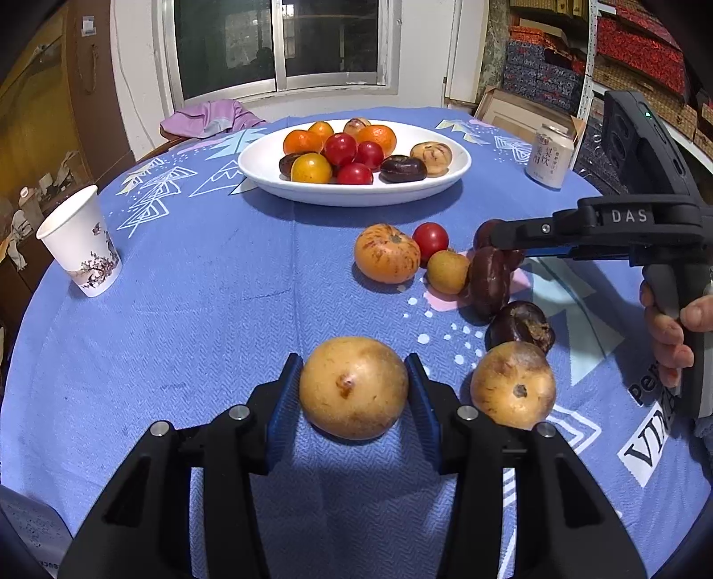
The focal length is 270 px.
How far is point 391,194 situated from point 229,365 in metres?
0.16

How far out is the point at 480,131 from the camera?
455 mm

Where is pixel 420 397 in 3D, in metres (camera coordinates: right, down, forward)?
(0.024, 0.037, 0.089)

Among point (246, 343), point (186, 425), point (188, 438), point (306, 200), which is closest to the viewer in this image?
point (188, 438)

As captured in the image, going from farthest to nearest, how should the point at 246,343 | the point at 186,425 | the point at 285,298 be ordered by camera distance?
the point at 285,298 → the point at 246,343 → the point at 186,425

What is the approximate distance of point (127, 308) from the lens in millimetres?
159

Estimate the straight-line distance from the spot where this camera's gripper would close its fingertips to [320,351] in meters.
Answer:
0.03

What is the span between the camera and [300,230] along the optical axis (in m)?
0.21

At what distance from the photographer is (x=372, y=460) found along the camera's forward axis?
10.6cm

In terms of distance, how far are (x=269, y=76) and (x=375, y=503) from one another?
1.56m

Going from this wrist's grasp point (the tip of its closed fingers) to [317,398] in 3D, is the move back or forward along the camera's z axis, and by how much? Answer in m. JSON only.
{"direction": "back", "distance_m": 0.034}

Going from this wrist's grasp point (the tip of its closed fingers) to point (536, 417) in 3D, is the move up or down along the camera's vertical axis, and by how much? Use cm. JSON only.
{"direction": "down", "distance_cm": 1.7}

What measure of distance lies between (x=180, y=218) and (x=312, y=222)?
0.490ft

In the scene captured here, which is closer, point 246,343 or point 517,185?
point 246,343

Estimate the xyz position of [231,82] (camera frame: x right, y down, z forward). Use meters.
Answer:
(-0.609, -1.066, 0.974)

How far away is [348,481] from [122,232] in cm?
33.8

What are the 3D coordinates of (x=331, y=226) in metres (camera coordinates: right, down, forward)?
(-0.017, -0.055, 0.218)

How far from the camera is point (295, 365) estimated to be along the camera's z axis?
10.9cm

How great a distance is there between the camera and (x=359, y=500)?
0.305 feet

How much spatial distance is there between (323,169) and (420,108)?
515 millimetres

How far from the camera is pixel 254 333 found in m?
0.15

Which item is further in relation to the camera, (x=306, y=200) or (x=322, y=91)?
(x=322, y=91)

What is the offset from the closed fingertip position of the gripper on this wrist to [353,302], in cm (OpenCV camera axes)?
(0.1, -2.9, 3.6)

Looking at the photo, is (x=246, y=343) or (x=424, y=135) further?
(x=424, y=135)

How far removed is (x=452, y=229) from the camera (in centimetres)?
21.8

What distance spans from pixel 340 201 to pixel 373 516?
0.668ft

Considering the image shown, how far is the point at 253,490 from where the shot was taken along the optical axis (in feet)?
0.31
